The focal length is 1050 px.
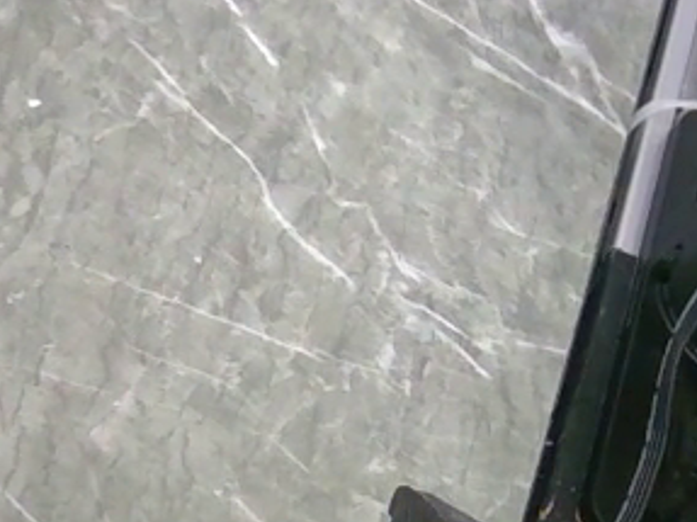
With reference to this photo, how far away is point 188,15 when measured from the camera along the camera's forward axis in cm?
43.0

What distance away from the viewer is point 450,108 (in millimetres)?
441

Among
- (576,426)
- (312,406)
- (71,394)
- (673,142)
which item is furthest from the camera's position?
(673,142)

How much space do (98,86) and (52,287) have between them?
93 millimetres

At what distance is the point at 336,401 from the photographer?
1.138 feet

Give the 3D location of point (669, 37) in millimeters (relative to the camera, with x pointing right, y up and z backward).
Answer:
(134, 95, -506)

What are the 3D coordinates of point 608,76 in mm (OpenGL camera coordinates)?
(104, 75, -480)

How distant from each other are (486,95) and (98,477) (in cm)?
23.3

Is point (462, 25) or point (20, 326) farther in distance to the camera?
point (462, 25)

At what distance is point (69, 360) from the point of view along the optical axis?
325mm

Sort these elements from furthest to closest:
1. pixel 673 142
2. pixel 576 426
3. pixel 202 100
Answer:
pixel 673 142
pixel 202 100
pixel 576 426

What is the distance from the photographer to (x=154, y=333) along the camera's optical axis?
340 millimetres

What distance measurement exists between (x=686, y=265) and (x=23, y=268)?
224 mm

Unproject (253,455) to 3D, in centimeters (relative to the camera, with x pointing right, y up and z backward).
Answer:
(-3.0, -6.1, -32.7)

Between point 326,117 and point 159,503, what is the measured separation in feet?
0.575

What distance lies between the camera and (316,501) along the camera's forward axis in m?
0.324

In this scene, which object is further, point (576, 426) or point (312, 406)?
point (576, 426)

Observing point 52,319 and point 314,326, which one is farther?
point 314,326

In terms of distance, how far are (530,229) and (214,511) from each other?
0.172 metres

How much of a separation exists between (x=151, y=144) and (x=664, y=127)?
0.212 metres

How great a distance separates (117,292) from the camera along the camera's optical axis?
34.5 cm

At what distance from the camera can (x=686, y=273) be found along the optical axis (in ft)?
1.267

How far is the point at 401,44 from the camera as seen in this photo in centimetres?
45.5
